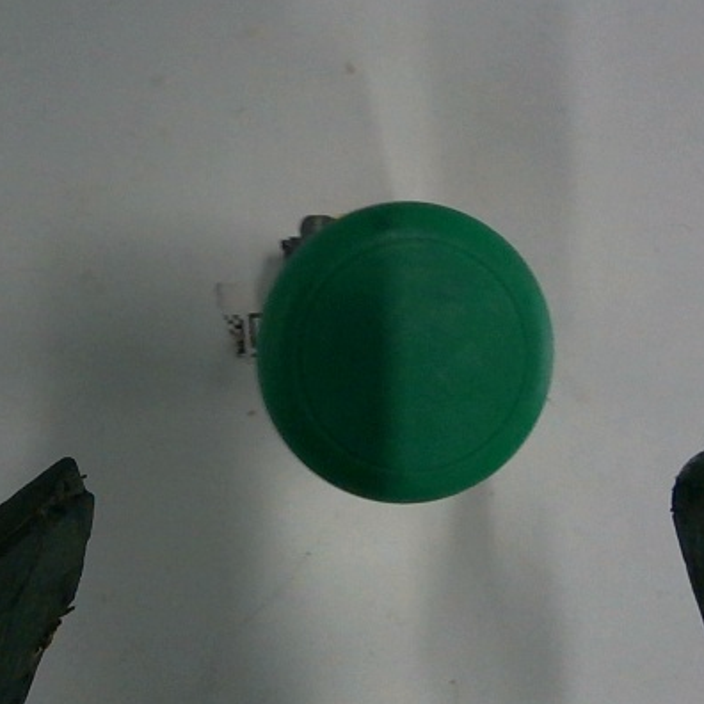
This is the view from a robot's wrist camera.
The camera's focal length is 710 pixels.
The true width of the green button is 1.5 inches.
